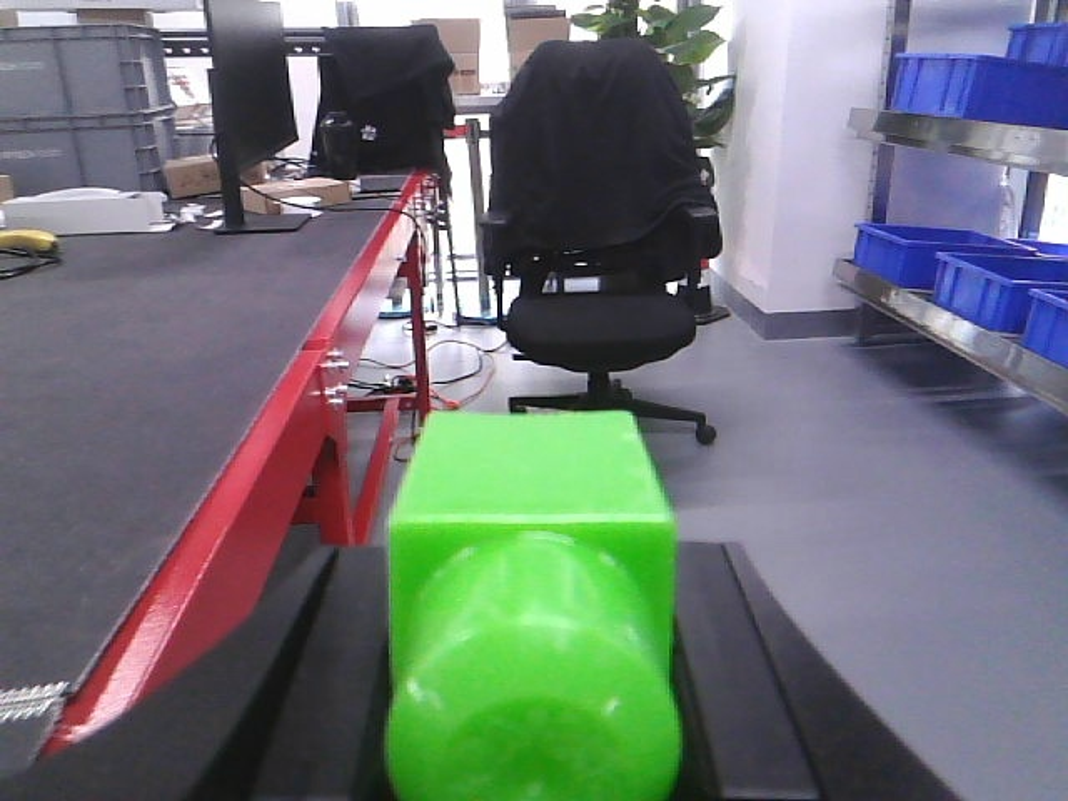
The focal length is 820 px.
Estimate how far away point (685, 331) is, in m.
2.026
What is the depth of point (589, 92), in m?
2.258
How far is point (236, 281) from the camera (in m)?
1.345
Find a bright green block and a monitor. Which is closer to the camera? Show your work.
Bright green block: at (531, 526), depth ~ 8.9 cm
Monitor: at (246, 34), depth ~ 160.1 cm
Compare the depths: 8.9 < 160.1
Closer to the camera: bright green block
